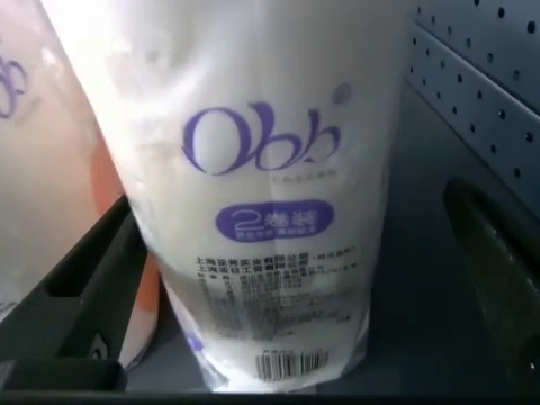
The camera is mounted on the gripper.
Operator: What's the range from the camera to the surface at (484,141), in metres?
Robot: 0.234 m
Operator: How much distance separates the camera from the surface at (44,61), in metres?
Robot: 0.140 m
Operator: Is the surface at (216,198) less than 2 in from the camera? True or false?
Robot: False
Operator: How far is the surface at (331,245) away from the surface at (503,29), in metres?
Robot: 0.198 m
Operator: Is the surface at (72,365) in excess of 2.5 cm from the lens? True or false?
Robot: True
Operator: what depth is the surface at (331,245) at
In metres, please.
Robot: 0.087 m
